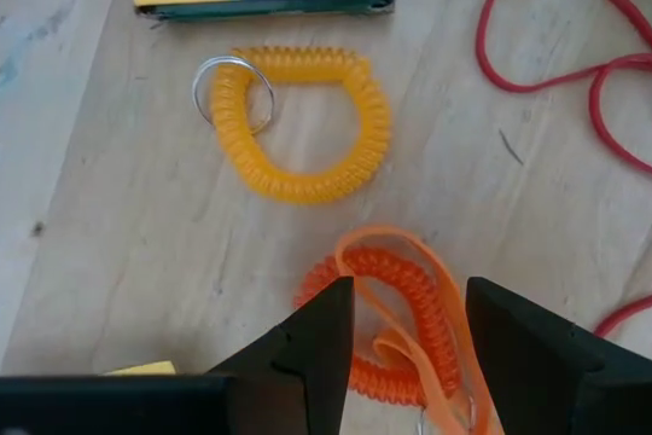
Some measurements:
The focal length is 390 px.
From the camera's perspective on the wrist, up or down to point at the yellow coil at column 291, row 65? Reply in plain English.
Answer: Up, as the camera sees it.
From the camera's perspective on the wrist, up or down to point at the orange coil at column 390, row 386? Reply in plain English.
Answer: Down, as the camera sees it.
Project the fingertip-to-yellow coil at column 291, row 65 vector onto the approach axis: how long is it? Reply in plain English.
Answer: Close to 3 cm.
Align with the yellow coil at column 291, row 65: left or right? Reply in plain English.
Answer: Left!
distance camera the orange coil at column 390, row 386
Reply in plain English.
Answer: Approximately 12 cm.
